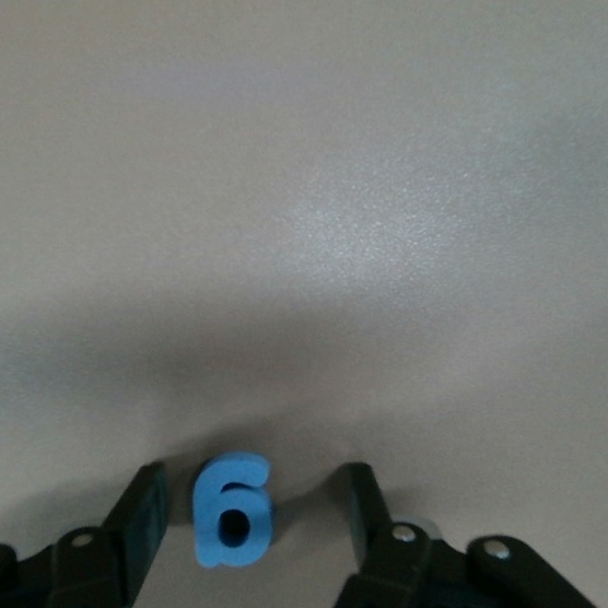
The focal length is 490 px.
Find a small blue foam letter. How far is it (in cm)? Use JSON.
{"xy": [231, 499], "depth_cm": 14.1}
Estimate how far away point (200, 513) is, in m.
0.141
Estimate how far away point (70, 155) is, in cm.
14.5
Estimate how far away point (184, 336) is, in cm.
14.7
